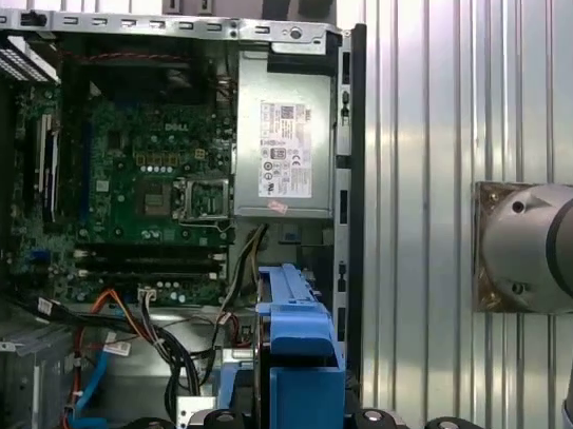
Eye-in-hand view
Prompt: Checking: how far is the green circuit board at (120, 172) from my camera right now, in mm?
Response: 466 millimetres.

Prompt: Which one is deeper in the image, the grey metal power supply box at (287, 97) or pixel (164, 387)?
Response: Pixel (164, 387).

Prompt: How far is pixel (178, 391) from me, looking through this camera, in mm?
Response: 384 millimetres.

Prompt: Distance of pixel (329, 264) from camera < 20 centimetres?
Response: Nope.

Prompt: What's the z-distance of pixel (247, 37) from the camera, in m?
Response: 0.333 metres.

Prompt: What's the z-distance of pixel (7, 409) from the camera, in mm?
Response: 445 millimetres.

